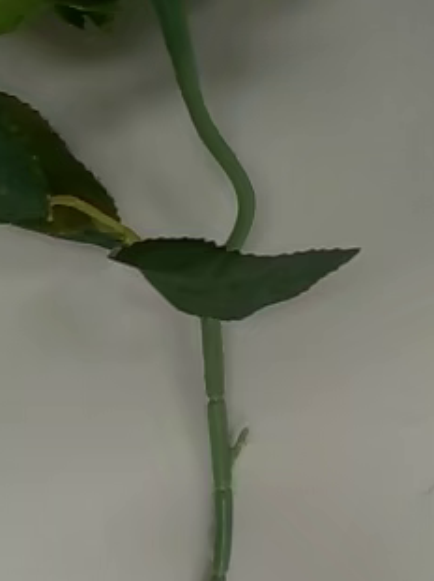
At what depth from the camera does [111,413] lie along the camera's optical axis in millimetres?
219

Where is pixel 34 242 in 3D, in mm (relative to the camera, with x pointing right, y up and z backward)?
(-49, 12, -200)

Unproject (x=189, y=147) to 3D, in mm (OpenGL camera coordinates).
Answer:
(-7, 38, -201)

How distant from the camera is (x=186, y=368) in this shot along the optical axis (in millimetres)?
220

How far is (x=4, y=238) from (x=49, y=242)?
0.038 ft

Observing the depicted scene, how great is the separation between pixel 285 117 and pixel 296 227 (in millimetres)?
31

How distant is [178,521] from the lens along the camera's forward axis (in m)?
0.236

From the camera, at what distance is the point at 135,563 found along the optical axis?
23.8cm

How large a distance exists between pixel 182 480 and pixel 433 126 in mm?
131

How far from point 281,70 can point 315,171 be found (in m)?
0.028

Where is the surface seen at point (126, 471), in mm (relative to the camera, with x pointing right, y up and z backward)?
(-28, -57, -227)

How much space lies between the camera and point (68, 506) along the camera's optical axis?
8.90 inches

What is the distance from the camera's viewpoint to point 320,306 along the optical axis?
0.732 ft

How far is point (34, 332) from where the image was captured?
0.207m

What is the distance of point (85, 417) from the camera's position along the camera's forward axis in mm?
218

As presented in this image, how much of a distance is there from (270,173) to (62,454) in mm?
103

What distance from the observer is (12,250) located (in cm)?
19.9

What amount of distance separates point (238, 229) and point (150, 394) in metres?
0.056
